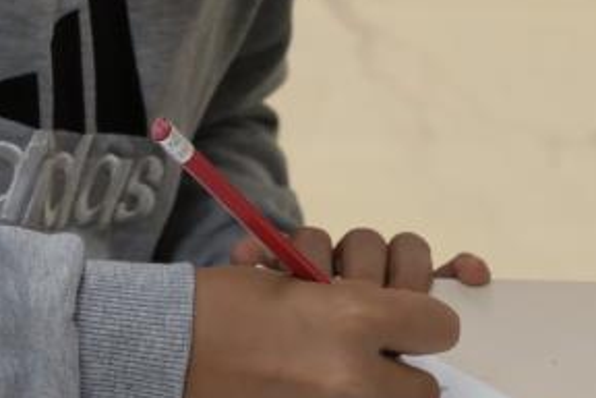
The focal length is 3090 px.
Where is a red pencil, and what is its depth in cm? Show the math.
Pixel: (234, 202)
Opposite edges: (154, 123), (332, 280)
Size in the image = sqrt((332 - 154)^2 + (280 - 123)^2) = 237 px
True size ≈ 9.0 cm
Distance from the camera = focal length * true size / size in the image = 3090 * 9.0 / 237 = 117.3 cm
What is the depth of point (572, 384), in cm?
124.1
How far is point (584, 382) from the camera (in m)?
1.24
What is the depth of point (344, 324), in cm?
119.1
